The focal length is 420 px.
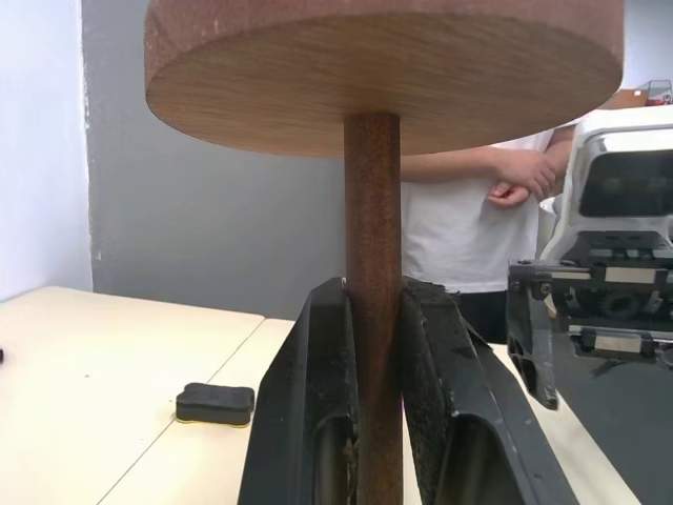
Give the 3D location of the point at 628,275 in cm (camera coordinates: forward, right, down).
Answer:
(18.6, 13.3, 0.9)

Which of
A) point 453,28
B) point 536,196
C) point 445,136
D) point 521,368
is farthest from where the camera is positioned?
point 536,196

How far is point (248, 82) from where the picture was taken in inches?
2.77

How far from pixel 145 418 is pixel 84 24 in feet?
2.394

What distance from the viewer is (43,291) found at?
0.752 meters

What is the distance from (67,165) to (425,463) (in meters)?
0.903

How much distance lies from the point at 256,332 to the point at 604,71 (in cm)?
59.2

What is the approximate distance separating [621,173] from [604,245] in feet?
0.114

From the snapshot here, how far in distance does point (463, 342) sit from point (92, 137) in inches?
35.60

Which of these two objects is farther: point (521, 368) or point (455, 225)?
point (455, 225)

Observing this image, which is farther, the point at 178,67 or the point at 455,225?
the point at 455,225

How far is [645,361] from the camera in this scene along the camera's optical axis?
184 millimetres

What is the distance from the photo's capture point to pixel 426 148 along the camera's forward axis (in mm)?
121

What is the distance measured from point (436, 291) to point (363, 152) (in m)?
0.032

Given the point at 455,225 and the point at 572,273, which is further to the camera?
the point at 455,225

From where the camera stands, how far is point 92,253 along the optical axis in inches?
33.15

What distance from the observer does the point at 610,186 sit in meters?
0.179

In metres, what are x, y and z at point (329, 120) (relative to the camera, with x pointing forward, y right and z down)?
(0.093, -0.001, -0.030)

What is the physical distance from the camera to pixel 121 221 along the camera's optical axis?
2.677 ft

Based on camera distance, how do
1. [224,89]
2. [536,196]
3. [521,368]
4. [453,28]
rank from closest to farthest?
[453,28] → [224,89] → [521,368] → [536,196]

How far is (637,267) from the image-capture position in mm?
184

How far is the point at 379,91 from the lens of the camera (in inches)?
2.91

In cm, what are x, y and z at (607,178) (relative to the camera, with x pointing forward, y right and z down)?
(17.7, 11.7, -3.3)
